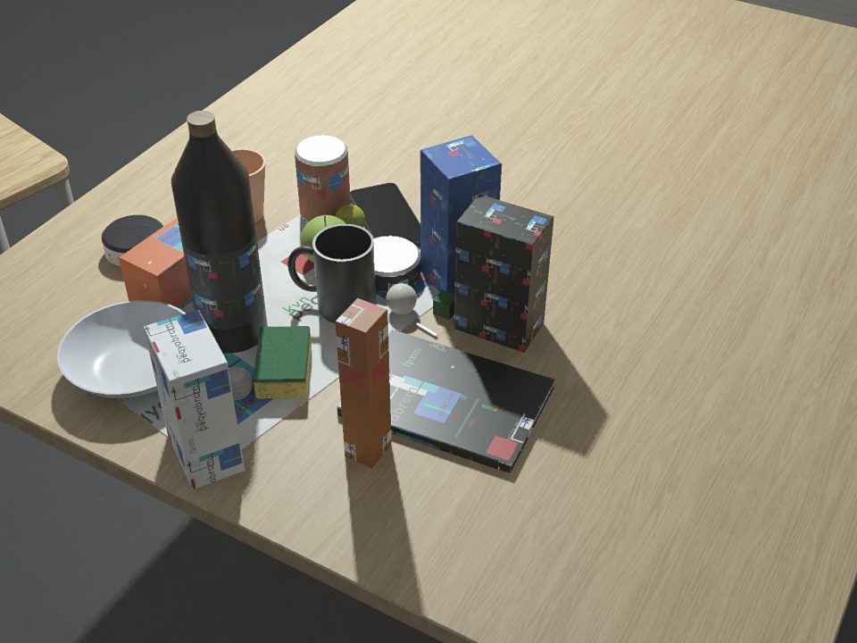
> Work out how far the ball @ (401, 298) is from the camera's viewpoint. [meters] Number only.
1.41
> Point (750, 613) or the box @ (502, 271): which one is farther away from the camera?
box @ (502, 271)
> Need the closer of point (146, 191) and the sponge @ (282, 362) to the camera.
sponge @ (282, 362)
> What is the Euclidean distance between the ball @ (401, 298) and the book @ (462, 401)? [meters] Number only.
0.18
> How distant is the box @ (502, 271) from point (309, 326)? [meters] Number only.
0.27
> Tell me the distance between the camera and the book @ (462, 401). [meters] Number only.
1.31
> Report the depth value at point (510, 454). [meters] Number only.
1.24
